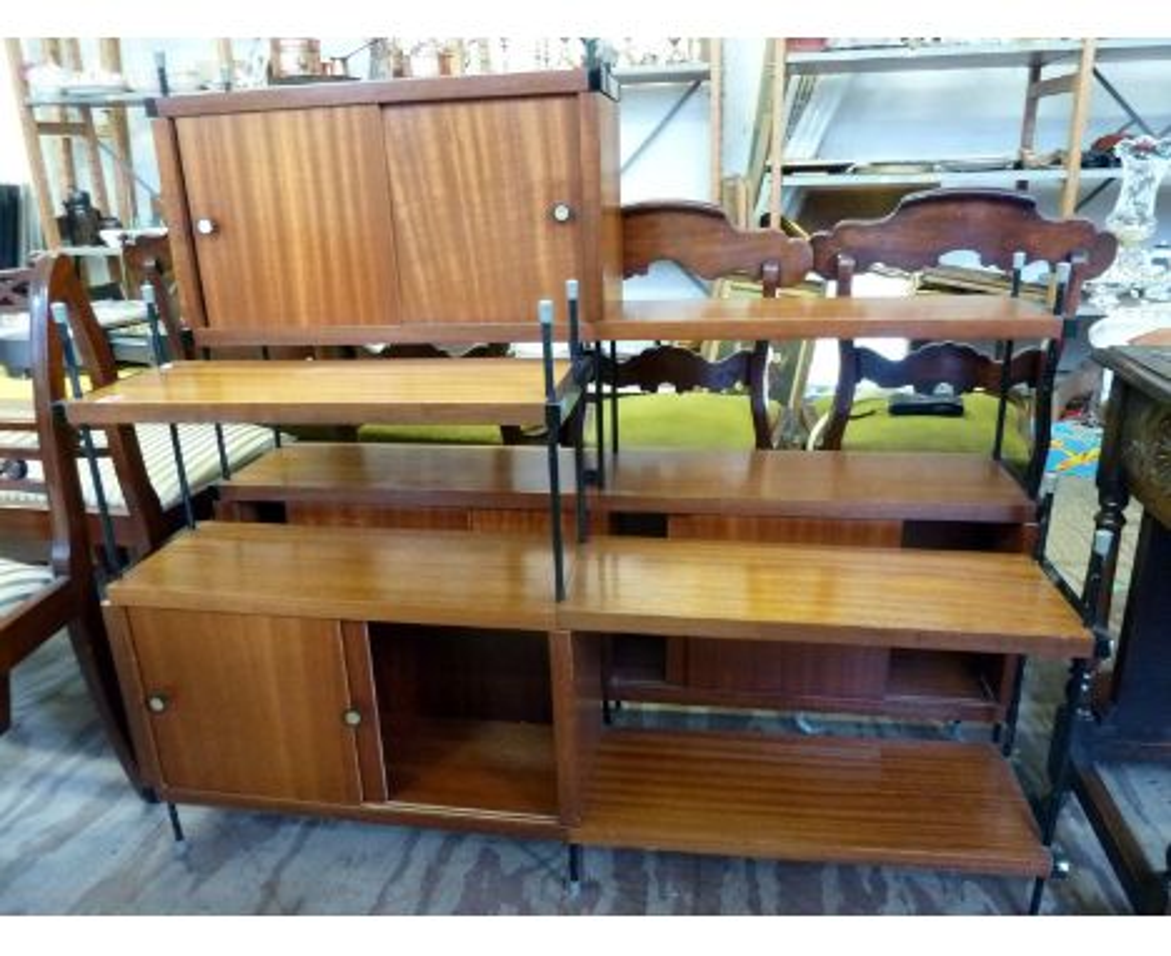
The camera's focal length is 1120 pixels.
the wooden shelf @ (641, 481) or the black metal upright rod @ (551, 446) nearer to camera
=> The black metal upright rod sits closer.
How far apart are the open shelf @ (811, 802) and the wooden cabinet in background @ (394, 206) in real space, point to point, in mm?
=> About 1202 mm.
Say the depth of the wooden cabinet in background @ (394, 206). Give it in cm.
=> It's 181.2 cm away.
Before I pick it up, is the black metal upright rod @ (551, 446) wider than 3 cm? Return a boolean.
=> False
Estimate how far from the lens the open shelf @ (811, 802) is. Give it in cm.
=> 188.3 cm, roughly.
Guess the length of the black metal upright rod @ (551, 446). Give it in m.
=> About 0.425 m, I think.
